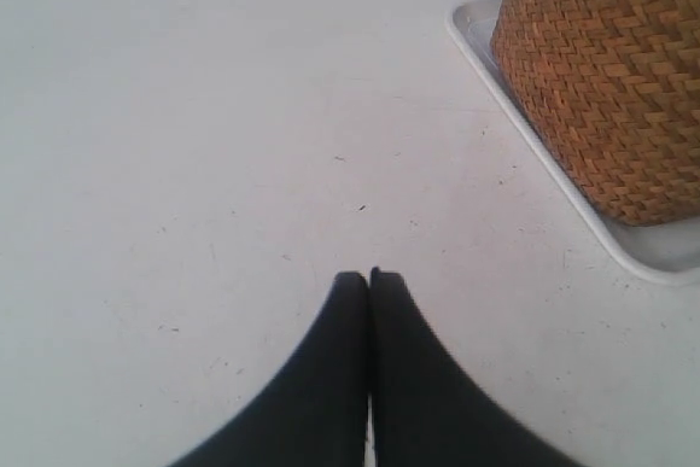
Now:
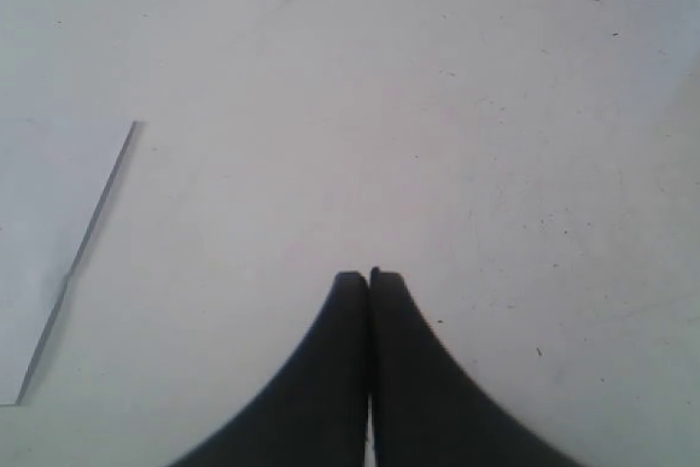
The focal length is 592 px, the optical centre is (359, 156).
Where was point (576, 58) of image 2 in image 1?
[318, 260]
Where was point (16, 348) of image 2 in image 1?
out of view
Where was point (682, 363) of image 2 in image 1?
out of view
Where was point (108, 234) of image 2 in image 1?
out of view
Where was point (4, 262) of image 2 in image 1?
out of view
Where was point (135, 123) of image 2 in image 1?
out of view
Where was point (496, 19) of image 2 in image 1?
[226, 219]
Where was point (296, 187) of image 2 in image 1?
out of view
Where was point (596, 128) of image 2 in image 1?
hidden
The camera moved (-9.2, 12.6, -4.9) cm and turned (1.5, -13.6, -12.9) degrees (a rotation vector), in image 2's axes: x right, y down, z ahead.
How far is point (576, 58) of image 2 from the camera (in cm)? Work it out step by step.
Same point in image 1: (318, 260)
Lens distortion: small
Without the rotation = (318, 260) rotated by (-1.5, 13.6, 12.9) degrees = (434, 281)
Parallax in y = 281 − 58 = 223 px
Pixels from centre = 281 − 156 = 125 px
Depth = (focal length × move down − pixels from centre × move ahead) ÷ parallax = (592 × 12.6 − 125 × (-4.9)) ÷ 223 = (7459.2 − (-612.5)) ÷ 223 = 8071.7 ÷ 223 = 36.2 cm
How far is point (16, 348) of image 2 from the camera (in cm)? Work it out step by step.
Same point in image 1: out of view, so can't triangulate
Depth ≈ 22.6 cm
